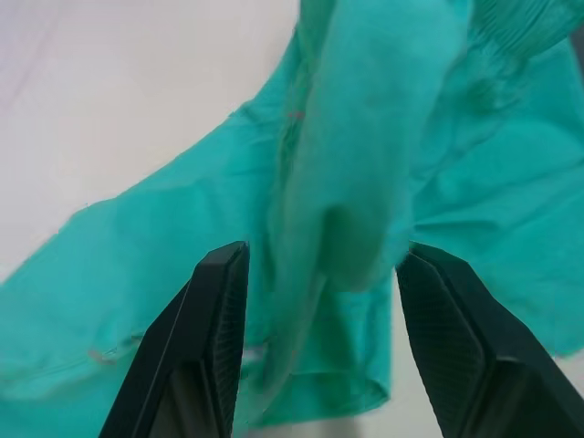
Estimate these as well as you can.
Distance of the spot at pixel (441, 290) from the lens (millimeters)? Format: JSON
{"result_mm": 72}
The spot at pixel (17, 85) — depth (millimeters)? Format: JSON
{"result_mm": 292}
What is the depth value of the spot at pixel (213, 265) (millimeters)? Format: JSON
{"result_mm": 79}
